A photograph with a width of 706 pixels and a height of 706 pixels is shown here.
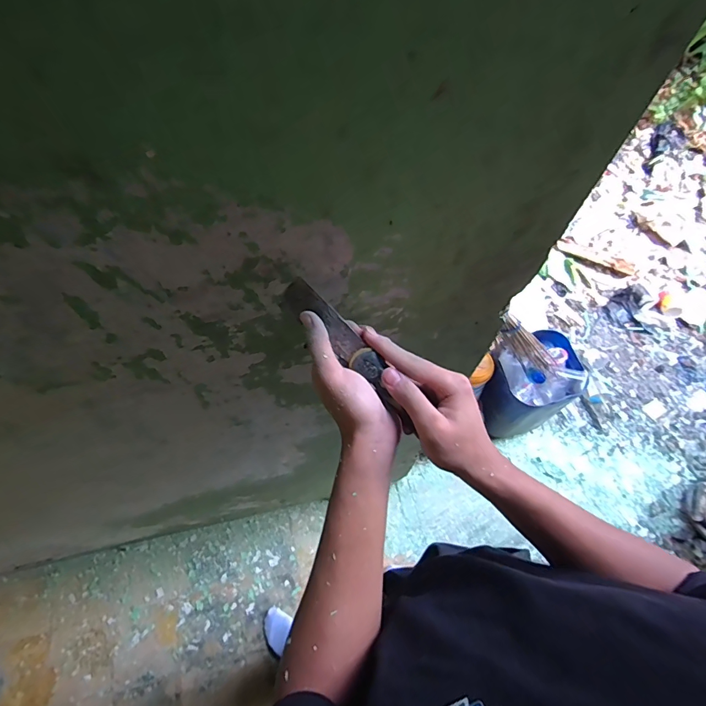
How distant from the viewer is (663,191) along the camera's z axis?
219.8cm

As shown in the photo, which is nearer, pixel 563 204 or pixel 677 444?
pixel 563 204

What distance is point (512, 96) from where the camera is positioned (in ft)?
0.802

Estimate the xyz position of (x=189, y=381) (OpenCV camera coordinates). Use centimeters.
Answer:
(-19.5, 3.4, 47.4)

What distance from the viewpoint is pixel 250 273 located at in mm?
333

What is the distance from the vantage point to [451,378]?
0.348 m

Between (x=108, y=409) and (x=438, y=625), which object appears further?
(x=108, y=409)

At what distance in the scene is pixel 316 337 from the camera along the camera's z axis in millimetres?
350

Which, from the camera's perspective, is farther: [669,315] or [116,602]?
[669,315]

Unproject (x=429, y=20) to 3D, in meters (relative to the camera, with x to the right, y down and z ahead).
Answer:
(0.039, -0.171, 0.204)

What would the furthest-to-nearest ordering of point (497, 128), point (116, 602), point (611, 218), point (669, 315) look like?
point (611, 218)
point (669, 315)
point (116, 602)
point (497, 128)

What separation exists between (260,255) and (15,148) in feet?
0.502

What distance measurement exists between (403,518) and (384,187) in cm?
135.7

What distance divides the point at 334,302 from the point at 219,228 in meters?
0.143

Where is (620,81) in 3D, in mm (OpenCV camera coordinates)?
(167, -170, 249)

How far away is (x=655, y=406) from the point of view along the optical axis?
171.5 centimetres

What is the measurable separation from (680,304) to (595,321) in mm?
494

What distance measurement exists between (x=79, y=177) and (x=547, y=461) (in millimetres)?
1699

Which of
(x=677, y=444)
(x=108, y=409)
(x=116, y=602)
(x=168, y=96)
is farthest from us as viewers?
(x=677, y=444)

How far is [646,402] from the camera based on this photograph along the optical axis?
5.653 feet

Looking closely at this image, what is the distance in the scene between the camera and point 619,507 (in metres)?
1.490

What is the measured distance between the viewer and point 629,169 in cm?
229.5

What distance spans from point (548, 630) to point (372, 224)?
0.308m
